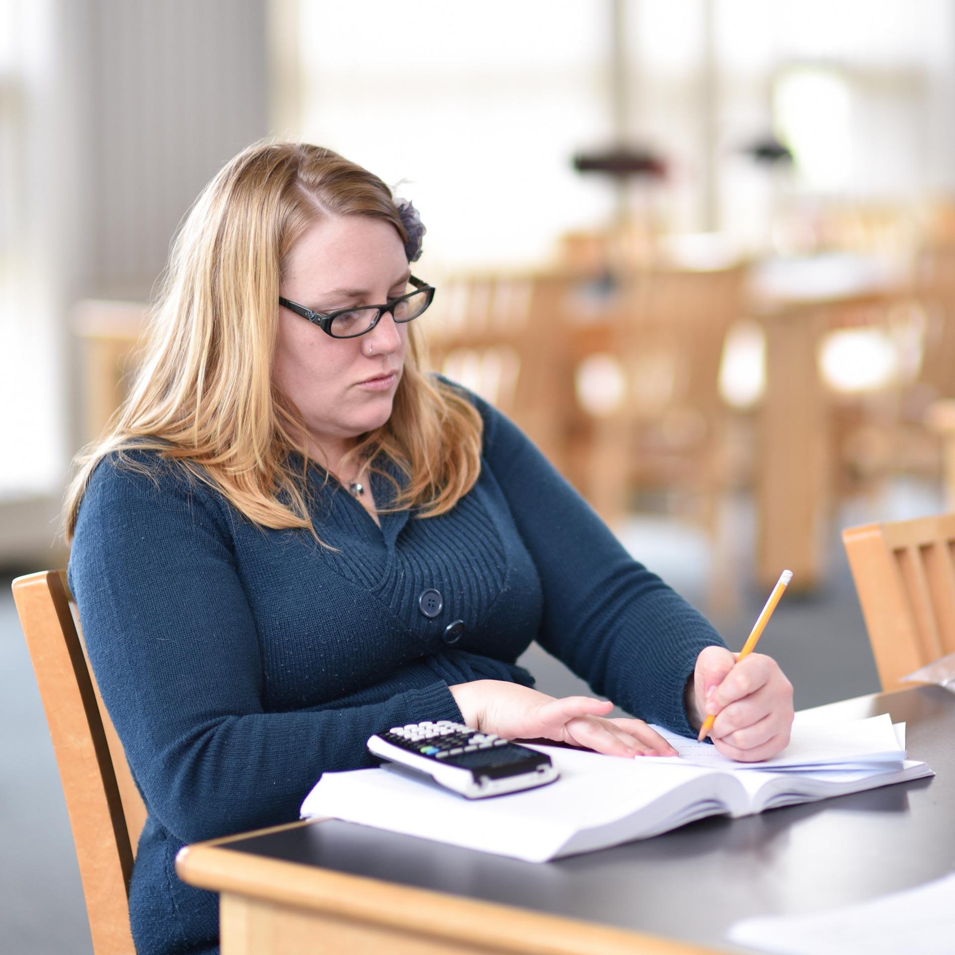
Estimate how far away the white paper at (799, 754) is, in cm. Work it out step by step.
Edge pixels: (650, 758), (904, 748)
Real size ≈ 18.6 cm
Size in pixels = √((904 - 650)² + (758 - 748)²) = 254 px
Focal length ≈ 3380 px
Depth = focal length × real size / size in pixels = 3380 × 18.6 / 254 = 247.5 cm
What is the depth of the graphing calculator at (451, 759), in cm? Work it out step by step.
Edge pixels: (390, 728), (543, 785)
Real size ≈ 11.5 cm
Size in pixels = √((543 - 390)² + (785 - 728)²) = 163 px
Depth = focal length × real size / size in pixels = 3380 × 11.5 / 163 = 238.5 cm
